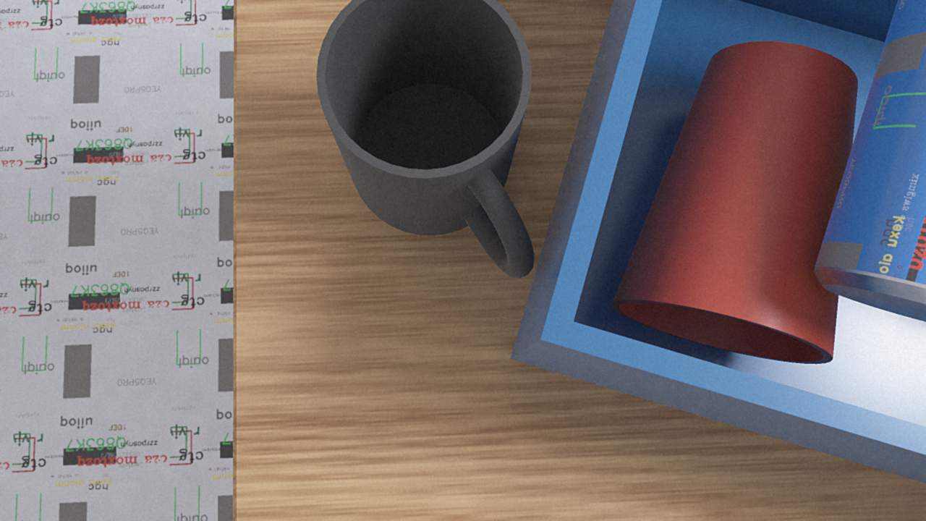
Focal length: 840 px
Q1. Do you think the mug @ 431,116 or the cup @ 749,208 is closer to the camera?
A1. the cup

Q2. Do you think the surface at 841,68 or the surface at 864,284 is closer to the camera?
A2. the surface at 864,284

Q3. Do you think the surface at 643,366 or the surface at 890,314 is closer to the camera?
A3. the surface at 643,366

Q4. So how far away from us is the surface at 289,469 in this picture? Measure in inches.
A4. about 14.2 in

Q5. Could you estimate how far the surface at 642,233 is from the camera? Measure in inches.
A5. about 13.0 in

